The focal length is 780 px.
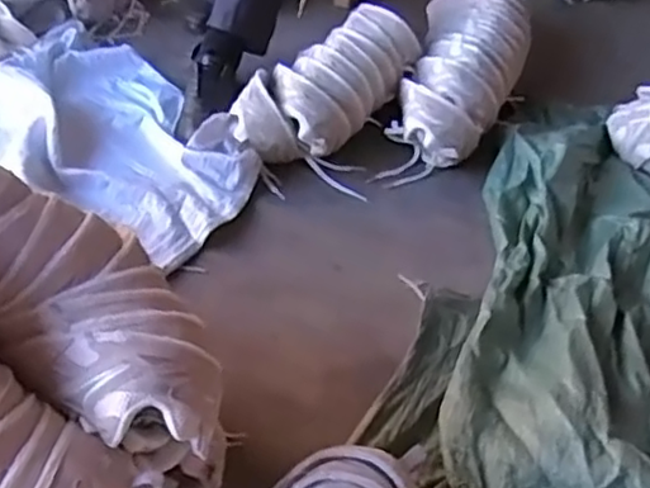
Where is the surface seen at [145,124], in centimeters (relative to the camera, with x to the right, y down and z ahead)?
(-32.7, -21.7, 142.3)

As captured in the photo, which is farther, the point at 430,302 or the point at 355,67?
the point at 355,67

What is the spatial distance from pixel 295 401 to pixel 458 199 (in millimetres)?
494

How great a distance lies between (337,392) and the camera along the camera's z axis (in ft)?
3.32

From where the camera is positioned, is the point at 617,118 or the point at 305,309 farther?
the point at 617,118

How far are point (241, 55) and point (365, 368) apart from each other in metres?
0.70

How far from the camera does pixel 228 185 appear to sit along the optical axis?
1279 millimetres

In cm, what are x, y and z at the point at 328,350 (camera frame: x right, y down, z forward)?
(0.5, 14.7, 107.5)

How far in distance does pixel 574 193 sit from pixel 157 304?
774mm

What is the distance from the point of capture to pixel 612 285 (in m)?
1.09

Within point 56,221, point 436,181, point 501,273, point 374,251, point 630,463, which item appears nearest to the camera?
point 56,221

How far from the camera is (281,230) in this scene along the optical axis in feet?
4.11

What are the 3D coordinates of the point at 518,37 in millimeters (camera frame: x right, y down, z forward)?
(376, -401, 1532)

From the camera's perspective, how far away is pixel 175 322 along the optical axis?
737mm

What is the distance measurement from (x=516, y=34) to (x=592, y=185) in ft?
1.24

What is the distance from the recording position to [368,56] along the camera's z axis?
4.597 feet

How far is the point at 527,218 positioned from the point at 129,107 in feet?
2.46

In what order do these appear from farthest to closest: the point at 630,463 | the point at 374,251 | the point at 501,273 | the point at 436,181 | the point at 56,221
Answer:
the point at 436,181 > the point at 374,251 > the point at 501,273 > the point at 630,463 > the point at 56,221

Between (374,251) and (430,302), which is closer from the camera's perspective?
(430,302)

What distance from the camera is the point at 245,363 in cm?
104.8

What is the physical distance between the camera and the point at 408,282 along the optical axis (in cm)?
116.8

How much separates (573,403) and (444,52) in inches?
29.01

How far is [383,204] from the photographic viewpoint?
4.337 ft
